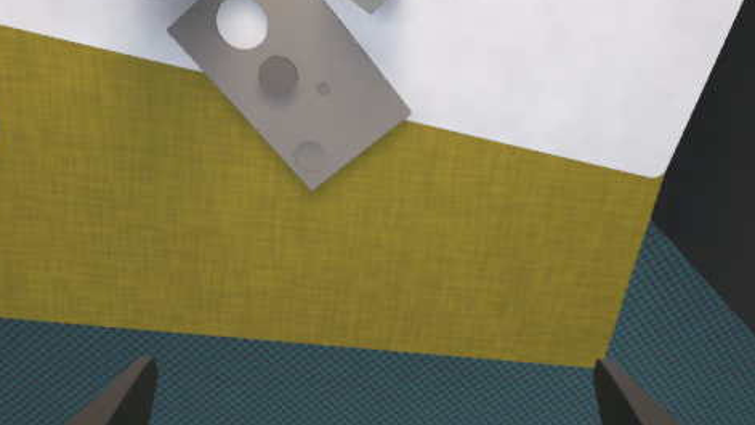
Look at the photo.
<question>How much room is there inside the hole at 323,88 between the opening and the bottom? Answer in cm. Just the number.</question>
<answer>0.3</answer>
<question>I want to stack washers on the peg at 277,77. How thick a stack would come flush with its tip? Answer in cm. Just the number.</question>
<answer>0.6</answer>
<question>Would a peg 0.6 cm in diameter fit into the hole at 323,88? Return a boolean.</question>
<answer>True</answer>
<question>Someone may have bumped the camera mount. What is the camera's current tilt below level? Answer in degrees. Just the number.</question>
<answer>67</answer>
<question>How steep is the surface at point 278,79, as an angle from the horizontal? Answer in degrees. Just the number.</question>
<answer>0</answer>
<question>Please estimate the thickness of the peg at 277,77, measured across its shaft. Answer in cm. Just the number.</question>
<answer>3.1</answer>
